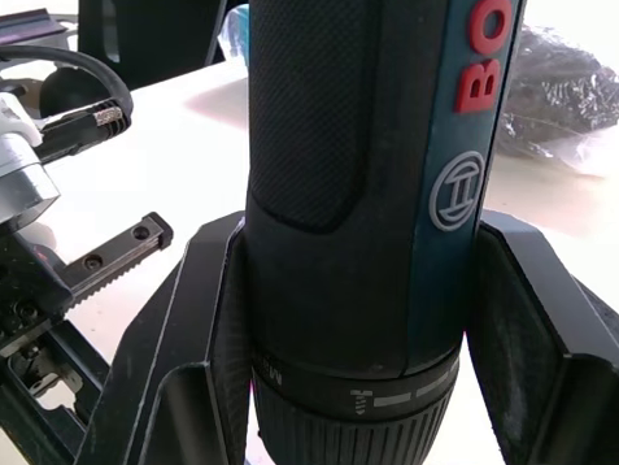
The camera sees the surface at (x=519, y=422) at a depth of 7 cm.
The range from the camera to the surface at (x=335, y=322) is 7 cm.
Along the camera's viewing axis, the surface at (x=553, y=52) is 39 cm out.
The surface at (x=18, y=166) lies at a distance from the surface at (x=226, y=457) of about 7 cm.
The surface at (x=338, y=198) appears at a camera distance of 6 cm.
